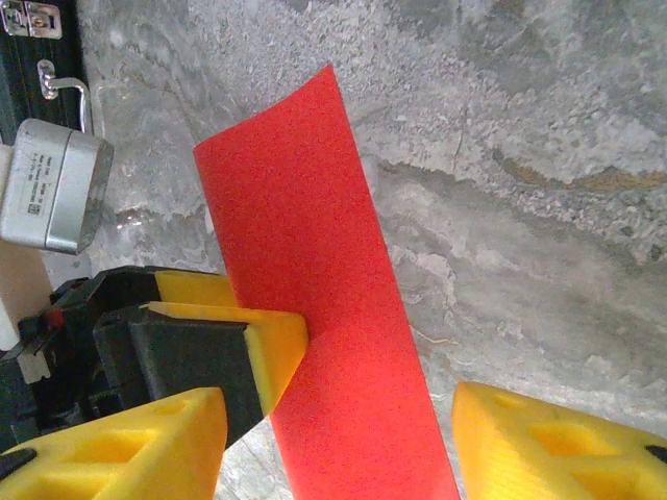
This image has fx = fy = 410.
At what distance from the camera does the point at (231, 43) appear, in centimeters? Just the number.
18.8
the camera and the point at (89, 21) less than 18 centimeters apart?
no
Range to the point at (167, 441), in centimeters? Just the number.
6.6
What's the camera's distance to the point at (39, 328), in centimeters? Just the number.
14.0
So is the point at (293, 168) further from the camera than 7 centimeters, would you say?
yes
